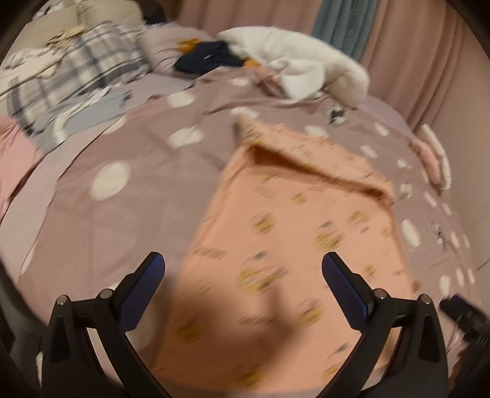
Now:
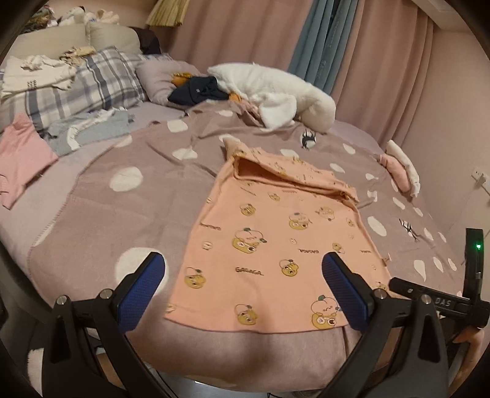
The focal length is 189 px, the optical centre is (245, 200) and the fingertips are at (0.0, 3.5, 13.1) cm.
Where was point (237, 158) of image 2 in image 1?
[251, 145]
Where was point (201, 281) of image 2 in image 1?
[196, 337]
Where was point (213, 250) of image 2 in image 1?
[213, 291]
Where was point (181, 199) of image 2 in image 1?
[173, 209]
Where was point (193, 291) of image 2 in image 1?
[185, 349]
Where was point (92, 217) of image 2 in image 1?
[69, 240]
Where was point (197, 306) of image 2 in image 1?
[191, 366]
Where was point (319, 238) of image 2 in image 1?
[351, 260]
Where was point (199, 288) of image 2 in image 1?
[194, 345]
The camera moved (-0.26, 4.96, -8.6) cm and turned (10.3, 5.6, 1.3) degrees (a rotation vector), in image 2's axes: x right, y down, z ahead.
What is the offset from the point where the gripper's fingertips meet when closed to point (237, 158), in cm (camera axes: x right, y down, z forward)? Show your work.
Match in image 1: (251, 145)
Lens distortion: small
Corrected for the turn = (251, 145) rotated by (-10.3, -5.6, -1.3) degrees = (232, 180)
Parallax in y = 180 − 158 = 22 px
Pixels from centre = 180 − 200 = -20 px
Depth = (focal length × move down − pixels from centre × move ahead) ÷ parallax = (189 × 4.96 − (-20) × (-8.6)) ÷ 22 = (937.44 − 172) ÷ 22 = 765.44 ÷ 22 = 34.8 cm
Right of the camera = (x − centre x) × depth ÷ focal length = (237 − 245) × 34.8 ÷ 189 = -1.5 cm
Down from the camera = (y − centre y) × depth ÷ focal length = (158 − 200) × 34.8 ÷ 189 = -7.7 cm
From the fingertips = (right, down, depth) − fingertips = (-1.5, -7.7, 34.8) − (0.0, 3.5, 13.1) = (-1.5, -11.2, 21.7) cm
Is that point where the fingertips would close? no
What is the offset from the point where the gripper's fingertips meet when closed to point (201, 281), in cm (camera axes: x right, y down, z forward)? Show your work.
Match in image 1: (196, 337)
Lens distortion: too large to triangulate
Depth by eye ≈ 18.4 cm
Right of the camera ≈ -4.7 cm
Down from the camera ≈ 8.7 cm
From the fingertips = (right, down, depth) − fingertips = (-4.7, 8.7, 18.4) − (0.0, 3.5, 13.1) = (-4.7, 5.2, 5.3) cm
Is that point where the fingertips would close? no
